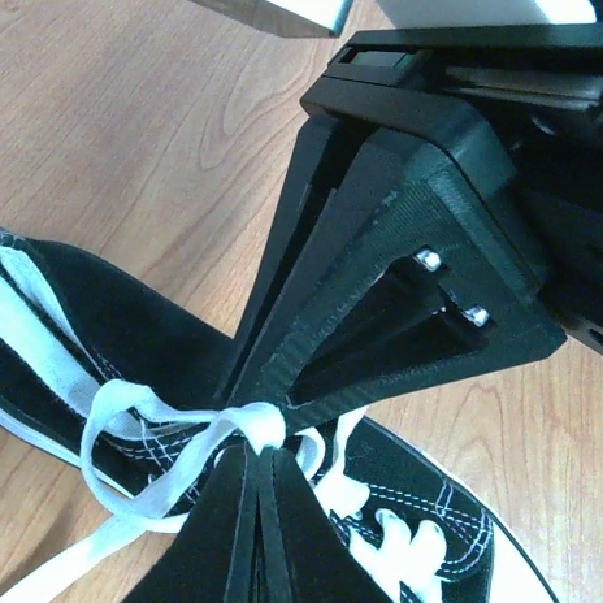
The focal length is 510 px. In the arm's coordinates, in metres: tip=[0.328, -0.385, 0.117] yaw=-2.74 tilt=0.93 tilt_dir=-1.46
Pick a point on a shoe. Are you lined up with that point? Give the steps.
Shoe: at (96, 371)
Spot straight below the gripper: (258, 479)
Offset right in the picture: about -0.030 m
Offset up in the picture: about 0.035 m
Picture right, in the arm's axes = (cos(yaw), sin(yaw)) = (cos(-2.74), sin(-2.74)) = (-0.920, -0.391)
Picture up, in the arm's axes = (-sin(yaw), cos(yaw)) = (0.391, -0.920)
Move = offset right * picture right + offset up * picture up = -0.030 * (-0.920, -0.391) + 0.035 * (0.391, -0.920) = (0.041, -0.020) m
New position = tip + move = (0.328, -0.385) + (0.041, -0.020) = (0.369, -0.405) m
Distance to move = sqrt(0.041^2 + (-0.020)^2) = 0.046 m
Lined up (within 0.02 m)? 0.046 >= 0.02, so no
